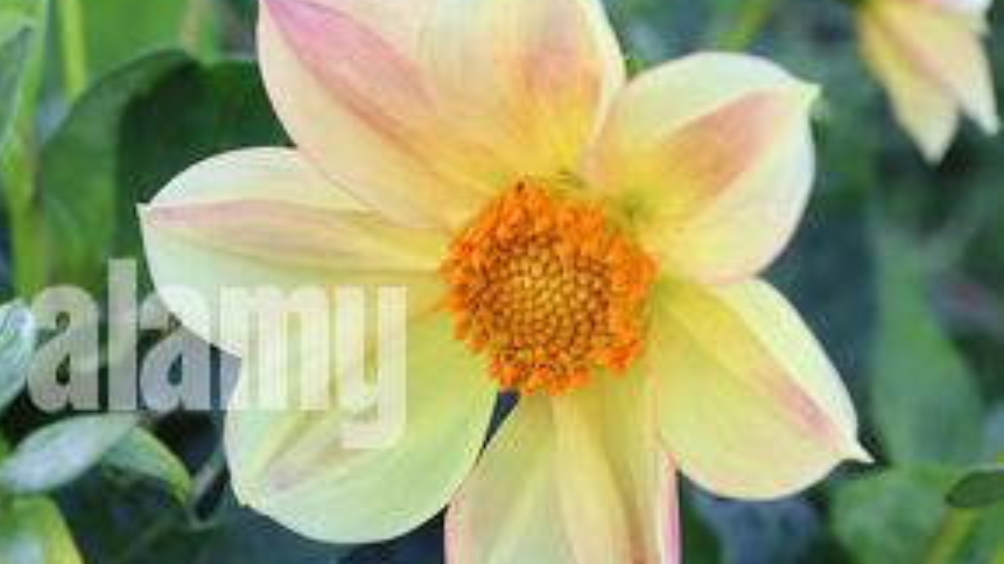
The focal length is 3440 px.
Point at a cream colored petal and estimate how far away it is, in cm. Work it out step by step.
Position in the image: (274, 243)
Opposite edges: (141, 232), (442, 250)
Span in pixels = √((442 - 141)² + (250 - 232)²) = 302 px
Actual span ≈ 4.1 cm
Depth = focal length × actual span / span in pixels = 3440 × 4.1 / 302 = 46.7 cm
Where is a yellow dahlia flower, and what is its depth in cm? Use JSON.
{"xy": [519, 282], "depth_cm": 47.8}
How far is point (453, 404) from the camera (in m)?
0.483
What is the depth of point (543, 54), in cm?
44.6
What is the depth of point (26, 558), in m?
0.417
